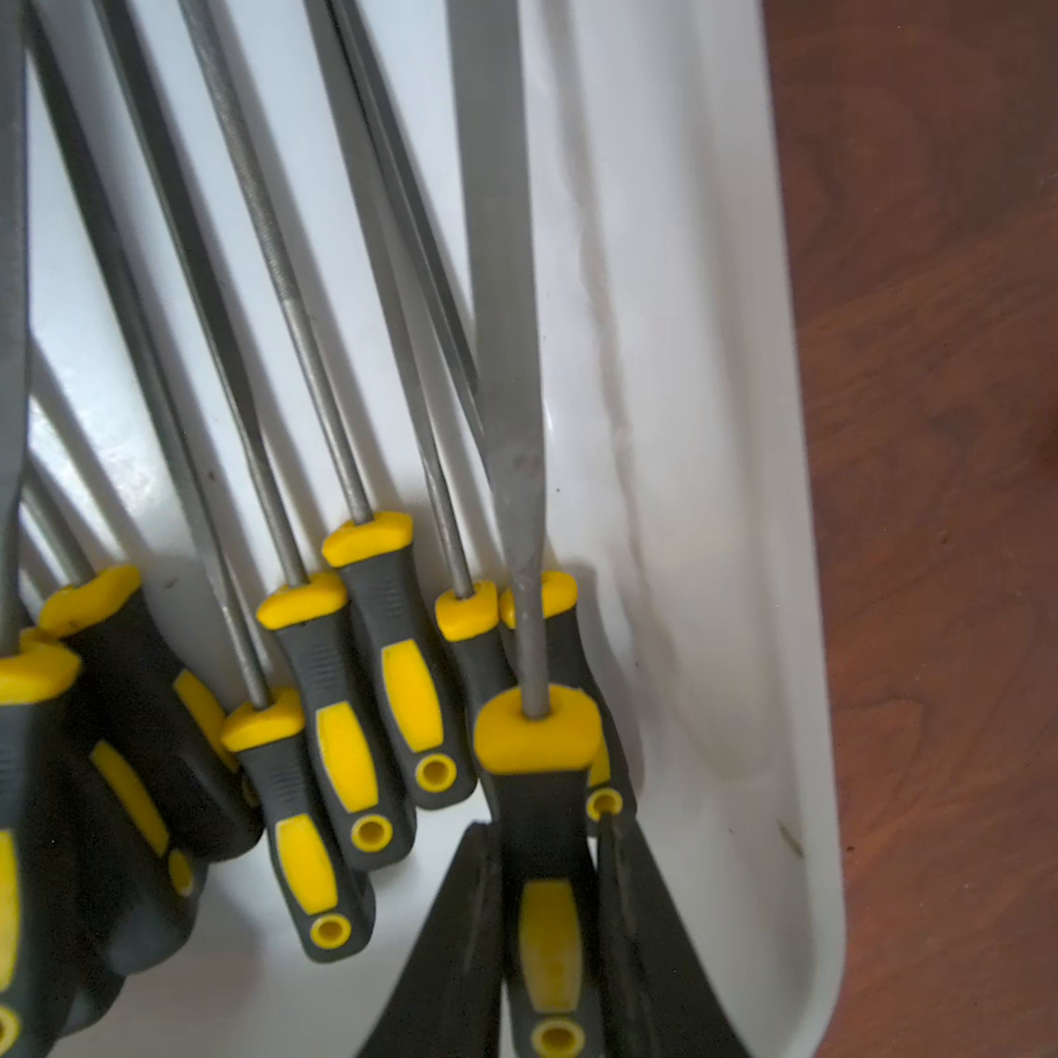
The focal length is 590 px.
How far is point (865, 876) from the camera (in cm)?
18.8
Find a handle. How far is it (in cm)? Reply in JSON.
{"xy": [327, 894], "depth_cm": 12.7}
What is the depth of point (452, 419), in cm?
11.4
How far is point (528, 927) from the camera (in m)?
0.08
